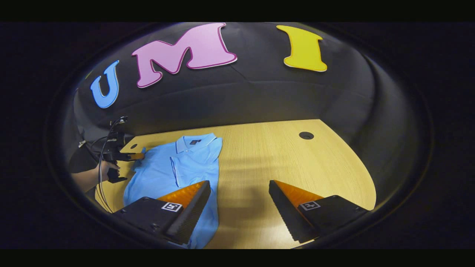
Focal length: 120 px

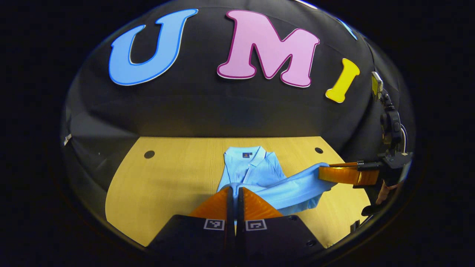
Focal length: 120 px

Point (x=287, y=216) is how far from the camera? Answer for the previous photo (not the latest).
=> 7.8 centimetres
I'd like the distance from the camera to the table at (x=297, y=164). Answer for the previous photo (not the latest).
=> 30.0 centimetres
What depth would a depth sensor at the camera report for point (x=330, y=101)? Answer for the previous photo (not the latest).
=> 40.7 centimetres
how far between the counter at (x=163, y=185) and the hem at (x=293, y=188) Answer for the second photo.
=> 36.4 centimetres
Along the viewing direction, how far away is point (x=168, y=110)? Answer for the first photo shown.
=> 44.2 centimetres
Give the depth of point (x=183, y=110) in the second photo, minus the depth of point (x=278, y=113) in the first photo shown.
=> -9.9 centimetres
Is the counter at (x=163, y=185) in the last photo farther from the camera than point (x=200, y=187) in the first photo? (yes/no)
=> yes
